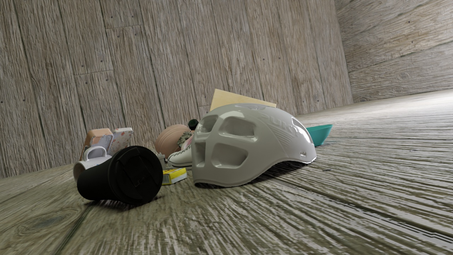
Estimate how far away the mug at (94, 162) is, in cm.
97.7
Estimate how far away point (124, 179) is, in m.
0.600
